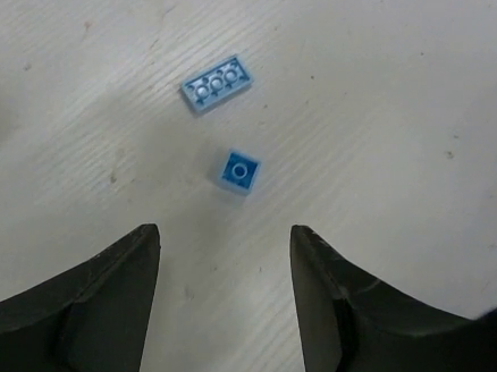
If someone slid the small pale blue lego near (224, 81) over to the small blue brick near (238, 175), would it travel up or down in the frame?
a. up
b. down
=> b
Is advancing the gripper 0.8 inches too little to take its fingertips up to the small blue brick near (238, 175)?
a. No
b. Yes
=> b
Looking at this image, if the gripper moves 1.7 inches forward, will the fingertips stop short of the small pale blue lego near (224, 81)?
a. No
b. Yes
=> b
